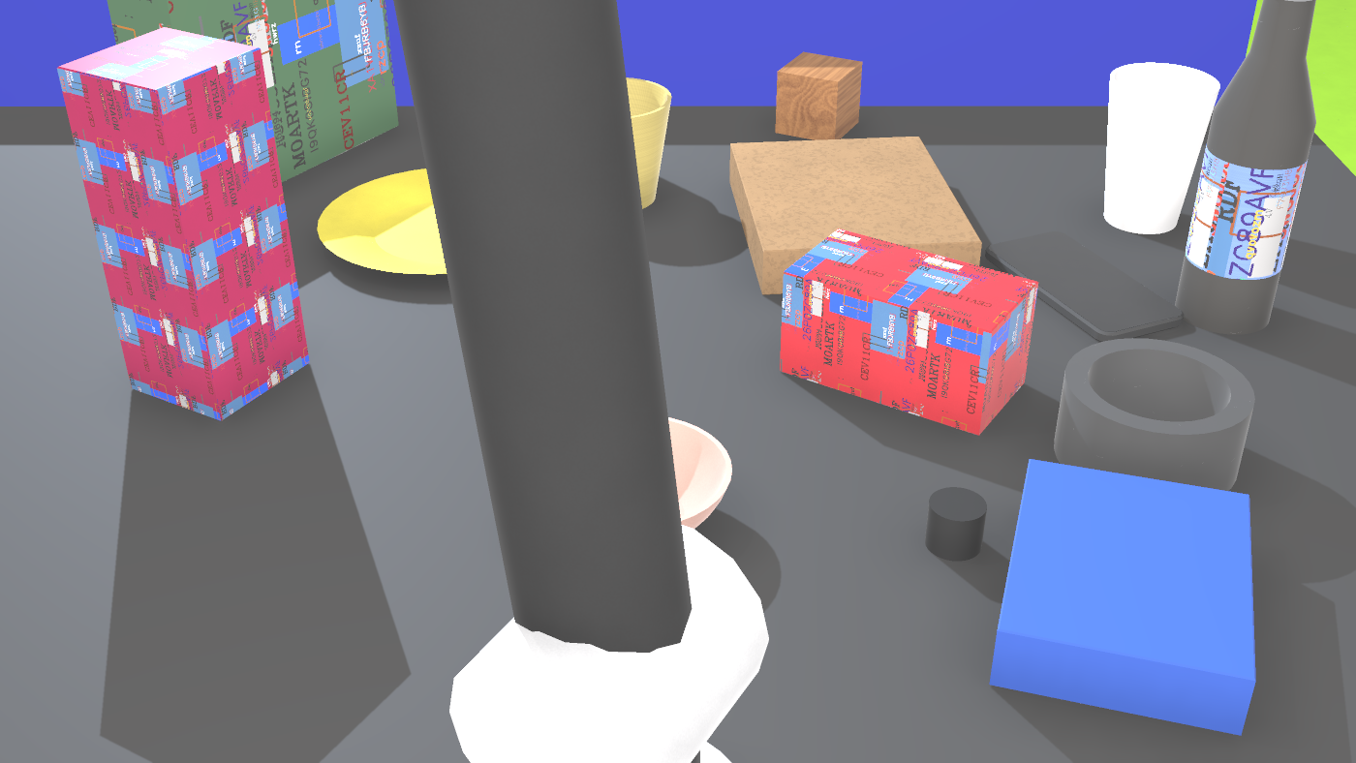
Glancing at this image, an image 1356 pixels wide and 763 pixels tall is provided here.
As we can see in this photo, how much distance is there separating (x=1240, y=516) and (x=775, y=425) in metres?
0.262

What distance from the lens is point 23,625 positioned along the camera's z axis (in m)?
0.719

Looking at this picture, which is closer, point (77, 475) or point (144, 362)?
point (77, 475)

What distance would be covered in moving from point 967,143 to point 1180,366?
1.410ft

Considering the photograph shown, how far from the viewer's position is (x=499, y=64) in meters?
0.397

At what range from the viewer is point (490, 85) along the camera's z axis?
0.400 metres

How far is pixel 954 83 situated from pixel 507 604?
0.896 metres

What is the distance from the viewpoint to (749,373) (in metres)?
0.917

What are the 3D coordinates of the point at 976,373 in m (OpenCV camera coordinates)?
(0.169, -0.005, 0.838)

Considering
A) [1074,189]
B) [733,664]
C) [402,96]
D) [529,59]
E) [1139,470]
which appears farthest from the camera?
[402,96]

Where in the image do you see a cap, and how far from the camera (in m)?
[955,524], 0.747 m

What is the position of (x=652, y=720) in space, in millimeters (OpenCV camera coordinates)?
(-8, 112, 487)

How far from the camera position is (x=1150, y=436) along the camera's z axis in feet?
2.544

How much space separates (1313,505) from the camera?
0.798 metres

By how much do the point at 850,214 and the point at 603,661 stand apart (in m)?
0.602

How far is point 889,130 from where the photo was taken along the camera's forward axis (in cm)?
125.3

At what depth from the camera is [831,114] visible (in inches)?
47.88

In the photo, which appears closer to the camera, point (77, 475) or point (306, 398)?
point (77, 475)
